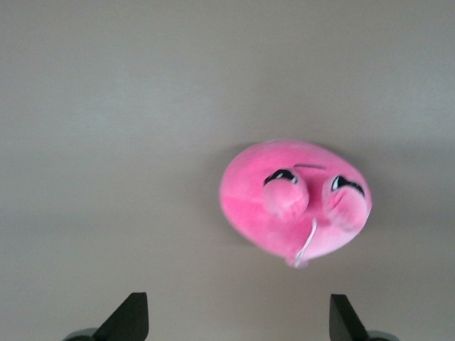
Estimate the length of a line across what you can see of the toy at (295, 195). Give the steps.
Real span ≈ 14.4 cm
Edges: (263, 248), (324, 148)
Span in pixels = √((324 - 263)² + (248 - 148)²) = 117 px
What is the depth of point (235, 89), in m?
0.44
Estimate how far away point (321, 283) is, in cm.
50.0
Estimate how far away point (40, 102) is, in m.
0.45
